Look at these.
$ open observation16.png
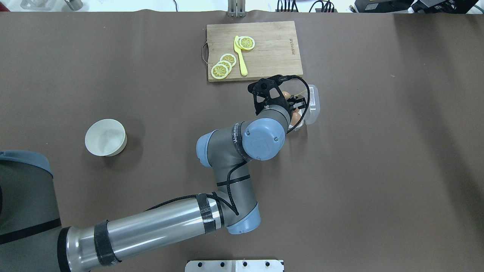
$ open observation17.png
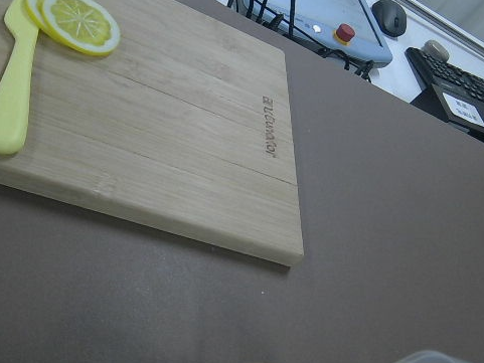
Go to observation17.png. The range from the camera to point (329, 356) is 12 inches.
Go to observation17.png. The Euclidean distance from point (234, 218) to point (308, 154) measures 5 inches.
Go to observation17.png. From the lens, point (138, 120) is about 13 inches away.
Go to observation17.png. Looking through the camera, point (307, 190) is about 15 inches away.
